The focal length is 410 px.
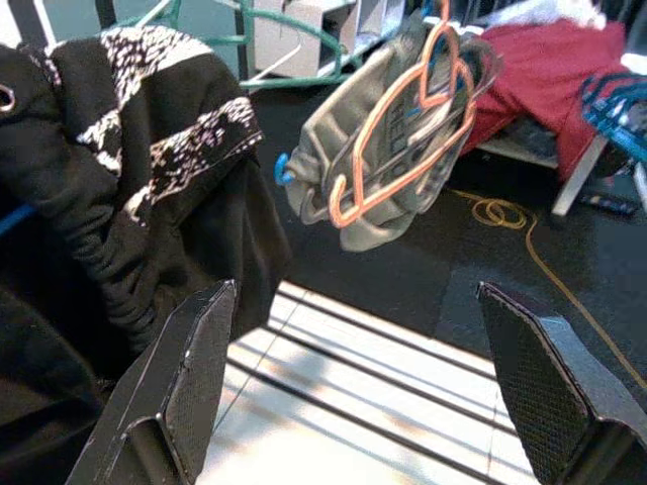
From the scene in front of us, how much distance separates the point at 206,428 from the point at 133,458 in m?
0.020

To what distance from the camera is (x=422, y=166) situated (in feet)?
1.303

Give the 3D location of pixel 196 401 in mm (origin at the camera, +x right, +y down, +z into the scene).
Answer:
(-24, 31, 78)

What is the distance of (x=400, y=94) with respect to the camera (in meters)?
0.345

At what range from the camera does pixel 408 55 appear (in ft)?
1.110

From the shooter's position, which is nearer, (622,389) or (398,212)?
(622,389)

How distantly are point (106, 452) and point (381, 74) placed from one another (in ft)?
1.100

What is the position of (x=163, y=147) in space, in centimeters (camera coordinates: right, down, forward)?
(-12.6, -7.1, 32.0)

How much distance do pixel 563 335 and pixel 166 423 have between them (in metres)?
0.075

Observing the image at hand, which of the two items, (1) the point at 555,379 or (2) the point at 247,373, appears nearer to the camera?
(1) the point at 555,379

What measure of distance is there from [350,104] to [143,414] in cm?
31.2

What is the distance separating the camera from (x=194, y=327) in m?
0.082

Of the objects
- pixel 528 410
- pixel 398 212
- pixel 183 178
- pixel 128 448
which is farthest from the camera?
pixel 398 212

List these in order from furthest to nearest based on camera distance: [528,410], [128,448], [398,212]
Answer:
[398,212]
[528,410]
[128,448]

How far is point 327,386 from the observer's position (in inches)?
37.06

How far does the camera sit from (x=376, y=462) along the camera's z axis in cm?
83.9

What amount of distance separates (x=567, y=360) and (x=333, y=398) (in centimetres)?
91.3

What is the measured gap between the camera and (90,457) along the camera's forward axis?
0.062m

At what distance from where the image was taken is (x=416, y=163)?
404 mm

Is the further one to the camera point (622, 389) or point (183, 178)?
point (183, 178)

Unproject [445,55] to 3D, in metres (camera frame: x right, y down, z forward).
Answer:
(0.106, -0.161, 0.358)

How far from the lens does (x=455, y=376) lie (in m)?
0.983
